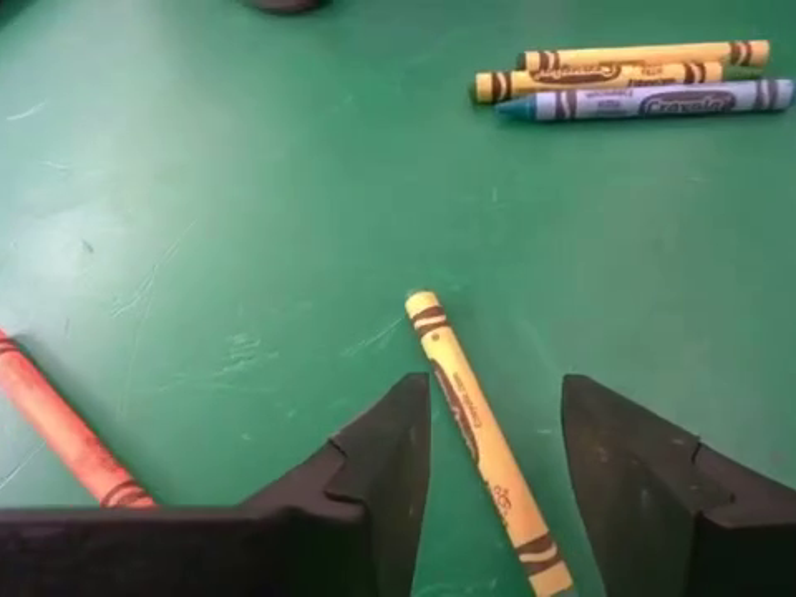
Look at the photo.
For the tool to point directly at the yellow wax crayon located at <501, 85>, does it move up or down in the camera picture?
up

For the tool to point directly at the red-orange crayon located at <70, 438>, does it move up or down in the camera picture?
down

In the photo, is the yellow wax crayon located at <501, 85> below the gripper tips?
No.

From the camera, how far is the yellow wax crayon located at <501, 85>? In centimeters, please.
17.1

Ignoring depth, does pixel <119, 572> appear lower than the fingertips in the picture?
Yes.

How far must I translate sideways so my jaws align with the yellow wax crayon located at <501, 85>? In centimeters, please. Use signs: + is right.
+0.6

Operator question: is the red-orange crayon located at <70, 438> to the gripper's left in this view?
Yes.

